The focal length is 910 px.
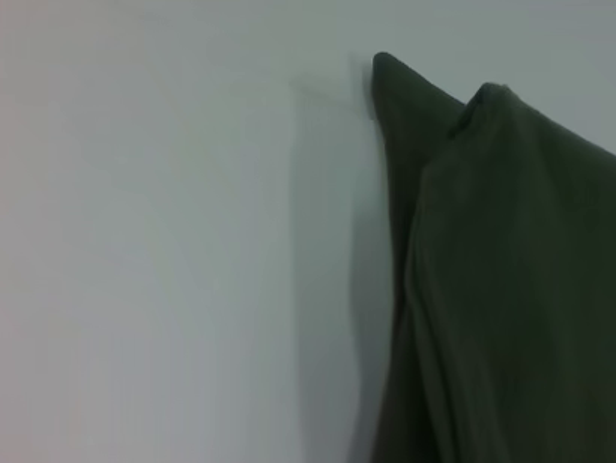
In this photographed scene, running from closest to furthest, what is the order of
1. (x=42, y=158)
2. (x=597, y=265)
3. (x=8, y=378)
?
(x=8, y=378), (x=42, y=158), (x=597, y=265)

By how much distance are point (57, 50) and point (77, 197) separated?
5.5 centimetres

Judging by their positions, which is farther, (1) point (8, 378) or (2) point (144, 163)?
(2) point (144, 163)

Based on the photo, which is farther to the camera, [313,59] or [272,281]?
[313,59]

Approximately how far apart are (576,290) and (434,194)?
57 millimetres

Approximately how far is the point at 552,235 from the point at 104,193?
15.6 cm

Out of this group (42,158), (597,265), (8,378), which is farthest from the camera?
(597,265)

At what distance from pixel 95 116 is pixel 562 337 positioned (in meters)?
0.154

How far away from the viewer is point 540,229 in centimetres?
31.1

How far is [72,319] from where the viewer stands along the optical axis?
206 millimetres

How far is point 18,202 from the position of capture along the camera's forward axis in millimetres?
221

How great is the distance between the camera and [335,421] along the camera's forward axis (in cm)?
22.4

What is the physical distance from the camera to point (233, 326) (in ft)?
0.747

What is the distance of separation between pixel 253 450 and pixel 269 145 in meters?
0.106

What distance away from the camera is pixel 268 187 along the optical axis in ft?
0.881

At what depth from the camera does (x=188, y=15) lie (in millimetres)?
305

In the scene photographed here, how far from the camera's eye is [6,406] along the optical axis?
18.6 cm

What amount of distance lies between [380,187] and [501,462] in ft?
0.325

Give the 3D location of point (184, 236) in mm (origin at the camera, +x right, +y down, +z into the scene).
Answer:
(-32, 1, 239)

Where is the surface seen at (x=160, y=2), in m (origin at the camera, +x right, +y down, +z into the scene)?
(-0.049, -0.075, 0.302)

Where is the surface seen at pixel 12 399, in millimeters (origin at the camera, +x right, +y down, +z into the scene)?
(-60, 34, 188)

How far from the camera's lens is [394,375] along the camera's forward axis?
242mm

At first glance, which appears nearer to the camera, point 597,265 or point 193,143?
point 193,143
